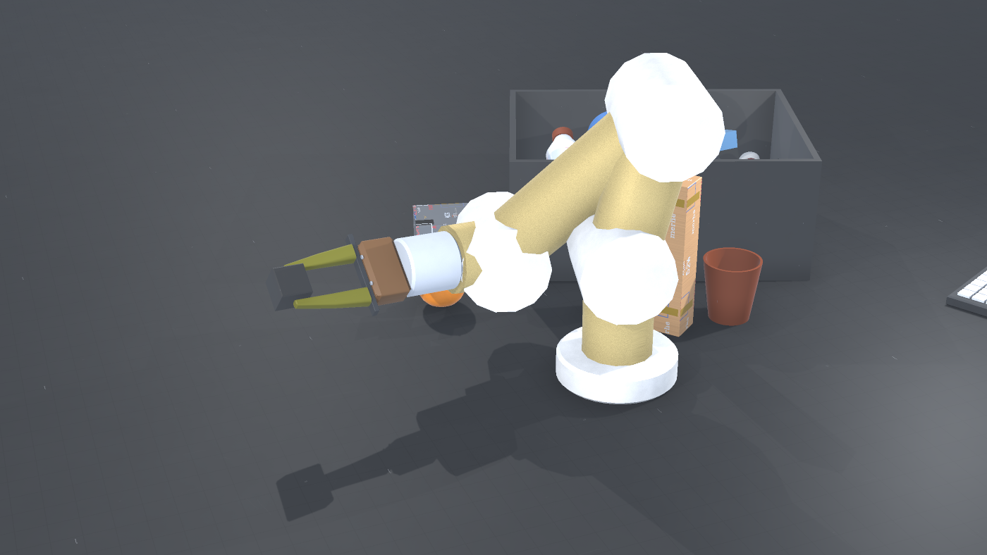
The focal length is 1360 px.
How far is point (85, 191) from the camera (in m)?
2.122
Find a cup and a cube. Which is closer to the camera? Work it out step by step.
Cup: at (731, 284), depth: about 166.8 cm
Cube: at (287, 286), depth: about 148.8 cm
Depths: 148.8 < 166.8
Answer: cube
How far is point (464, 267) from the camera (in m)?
1.572
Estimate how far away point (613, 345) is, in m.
1.529
